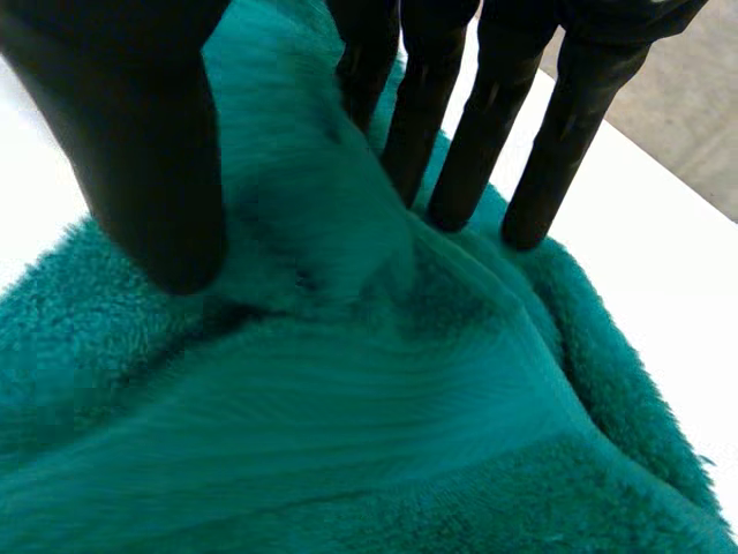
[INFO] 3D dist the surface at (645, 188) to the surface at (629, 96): 180 millimeters
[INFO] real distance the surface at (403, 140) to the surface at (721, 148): 494 millimeters
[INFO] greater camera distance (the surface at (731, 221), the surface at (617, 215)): the surface at (731, 221)
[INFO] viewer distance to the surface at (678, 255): 350 millimeters
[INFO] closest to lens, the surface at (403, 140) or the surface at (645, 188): the surface at (403, 140)
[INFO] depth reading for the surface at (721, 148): 473 millimeters
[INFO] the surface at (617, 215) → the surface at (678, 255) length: 54 millimeters
